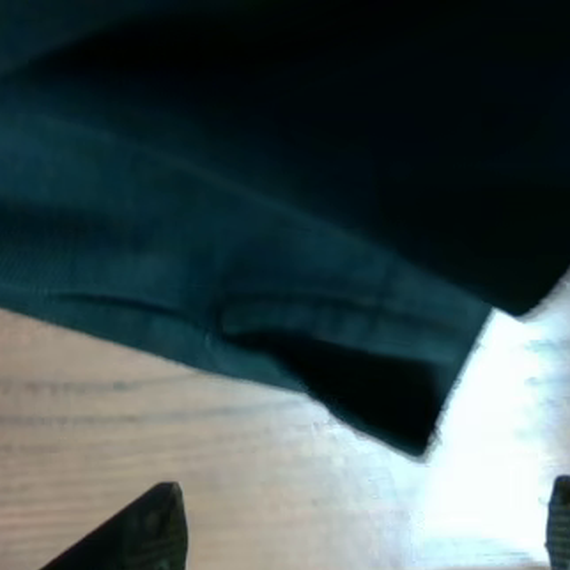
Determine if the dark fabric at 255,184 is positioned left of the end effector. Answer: yep
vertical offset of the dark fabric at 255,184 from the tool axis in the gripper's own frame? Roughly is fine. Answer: up by 5 cm
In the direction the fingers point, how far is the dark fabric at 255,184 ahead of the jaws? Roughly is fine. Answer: 3 cm
